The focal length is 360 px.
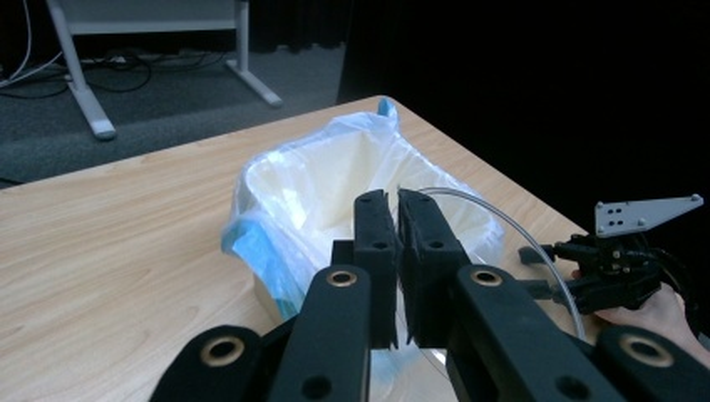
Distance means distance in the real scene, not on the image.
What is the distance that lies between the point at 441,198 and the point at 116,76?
6.432ft

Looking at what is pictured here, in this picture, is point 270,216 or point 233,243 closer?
point 233,243

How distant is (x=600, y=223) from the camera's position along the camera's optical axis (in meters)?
0.366

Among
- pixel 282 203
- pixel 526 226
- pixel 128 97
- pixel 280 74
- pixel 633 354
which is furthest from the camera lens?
pixel 280 74

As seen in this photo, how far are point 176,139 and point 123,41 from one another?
2.613ft

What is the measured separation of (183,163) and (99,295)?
19.7 centimetres

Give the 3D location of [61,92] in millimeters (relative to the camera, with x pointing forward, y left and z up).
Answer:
(1545, 1261, 465)

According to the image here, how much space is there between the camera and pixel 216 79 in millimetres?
1913

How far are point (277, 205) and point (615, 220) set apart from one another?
329 millimetres

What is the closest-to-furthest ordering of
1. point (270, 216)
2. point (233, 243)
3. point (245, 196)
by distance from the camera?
point (233, 243) → point (270, 216) → point (245, 196)

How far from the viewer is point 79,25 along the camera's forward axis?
1.466 metres

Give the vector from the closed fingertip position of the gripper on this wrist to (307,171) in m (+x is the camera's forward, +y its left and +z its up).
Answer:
(0.201, 0.051, 0.033)

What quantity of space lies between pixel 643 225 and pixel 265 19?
2.366 metres

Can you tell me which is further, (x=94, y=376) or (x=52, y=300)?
(x=52, y=300)

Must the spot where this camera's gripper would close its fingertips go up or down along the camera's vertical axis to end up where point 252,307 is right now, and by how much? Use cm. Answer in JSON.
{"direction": "down", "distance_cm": 9.5}

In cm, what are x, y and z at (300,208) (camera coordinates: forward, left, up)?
(32.3, 4.9, -0.6)

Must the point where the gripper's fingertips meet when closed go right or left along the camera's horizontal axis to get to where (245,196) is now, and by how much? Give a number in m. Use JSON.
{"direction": "left", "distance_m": 0.089}

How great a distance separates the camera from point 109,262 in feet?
1.149

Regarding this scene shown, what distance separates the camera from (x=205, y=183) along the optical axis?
454mm

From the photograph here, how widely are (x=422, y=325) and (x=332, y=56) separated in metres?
2.624

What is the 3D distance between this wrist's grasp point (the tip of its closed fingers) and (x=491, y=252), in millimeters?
189

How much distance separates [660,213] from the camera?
1.114 feet

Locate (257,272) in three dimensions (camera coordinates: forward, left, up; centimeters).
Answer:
(20.7, 5.6, -4.0)

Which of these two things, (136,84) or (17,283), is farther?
(136,84)

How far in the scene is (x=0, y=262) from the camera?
328 mm

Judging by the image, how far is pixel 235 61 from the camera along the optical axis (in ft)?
6.744

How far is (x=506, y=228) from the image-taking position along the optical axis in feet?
1.698
